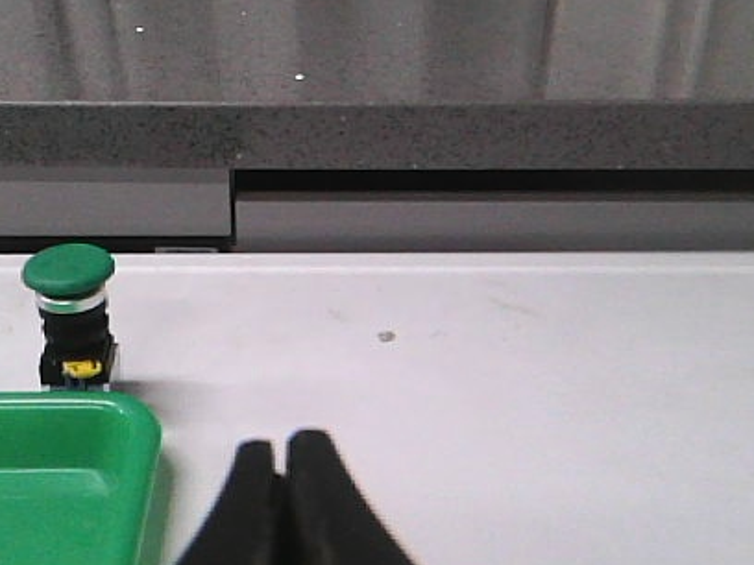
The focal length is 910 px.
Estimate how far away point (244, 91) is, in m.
0.524
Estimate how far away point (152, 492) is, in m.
0.374
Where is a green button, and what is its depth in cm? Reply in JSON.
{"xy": [69, 268], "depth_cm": 38.3}
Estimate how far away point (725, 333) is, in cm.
47.6
